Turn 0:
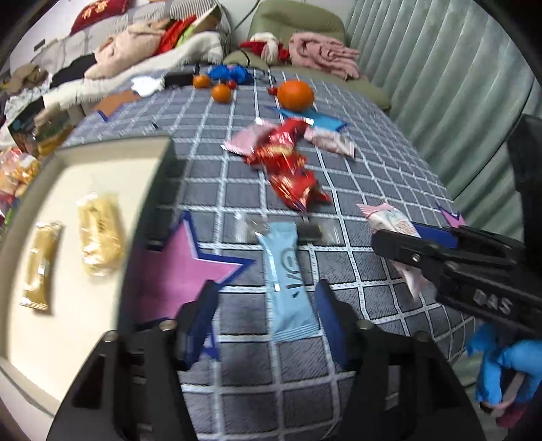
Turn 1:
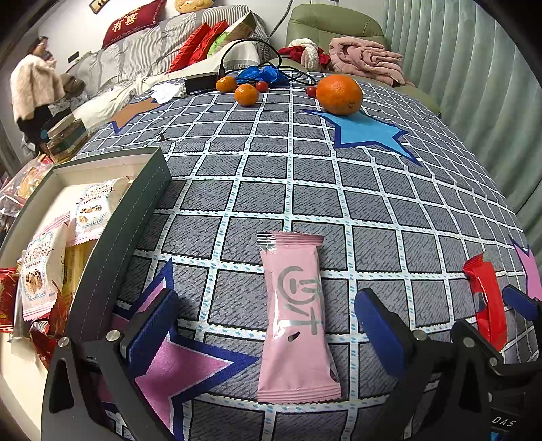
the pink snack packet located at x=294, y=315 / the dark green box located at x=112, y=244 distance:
0.110 m
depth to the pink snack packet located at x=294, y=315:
0.092 m
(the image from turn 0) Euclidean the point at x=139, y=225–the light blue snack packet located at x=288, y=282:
0.120 m
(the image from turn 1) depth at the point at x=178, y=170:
0.175 m
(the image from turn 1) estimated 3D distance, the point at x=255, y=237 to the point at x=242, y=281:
0.030 m
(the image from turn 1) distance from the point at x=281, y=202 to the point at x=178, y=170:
0.102 m
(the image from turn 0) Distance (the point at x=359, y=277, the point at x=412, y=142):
1.077 m
